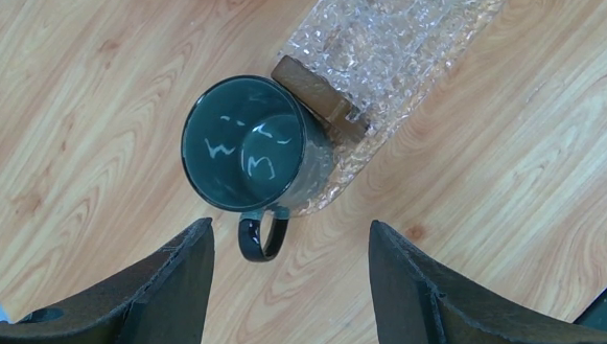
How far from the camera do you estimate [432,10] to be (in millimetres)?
285

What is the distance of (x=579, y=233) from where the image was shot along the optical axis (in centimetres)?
30.9

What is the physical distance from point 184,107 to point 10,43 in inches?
9.95

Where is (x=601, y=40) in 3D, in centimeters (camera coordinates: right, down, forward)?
(20.7, -9.2, 31.6)

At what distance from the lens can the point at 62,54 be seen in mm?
477

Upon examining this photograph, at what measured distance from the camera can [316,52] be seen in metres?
0.306

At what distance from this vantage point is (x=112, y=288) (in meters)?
0.088

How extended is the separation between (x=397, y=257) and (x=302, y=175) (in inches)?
7.31

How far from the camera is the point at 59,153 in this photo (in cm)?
46.5

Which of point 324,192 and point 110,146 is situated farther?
point 110,146

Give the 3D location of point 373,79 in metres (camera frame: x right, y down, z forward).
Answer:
(0.045, -0.059, 0.293)

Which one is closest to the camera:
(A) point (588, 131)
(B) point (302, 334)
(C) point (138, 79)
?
(A) point (588, 131)

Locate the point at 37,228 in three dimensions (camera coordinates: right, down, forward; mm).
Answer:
(-280, 59, 464)

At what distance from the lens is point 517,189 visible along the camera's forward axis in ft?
1.063

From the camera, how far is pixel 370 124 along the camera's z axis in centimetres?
33.2

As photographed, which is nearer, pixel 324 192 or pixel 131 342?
pixel 131 342

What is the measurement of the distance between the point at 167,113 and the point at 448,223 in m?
0.269

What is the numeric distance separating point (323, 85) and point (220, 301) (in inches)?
8.36

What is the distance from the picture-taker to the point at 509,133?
0.329 meters

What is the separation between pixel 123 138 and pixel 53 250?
139 mm

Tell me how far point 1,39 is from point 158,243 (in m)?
0.321

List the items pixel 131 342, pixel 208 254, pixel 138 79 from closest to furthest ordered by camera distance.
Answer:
pixel 131 342, pixel 208 254, pixel 138 79

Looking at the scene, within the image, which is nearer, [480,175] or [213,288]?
[480,175]
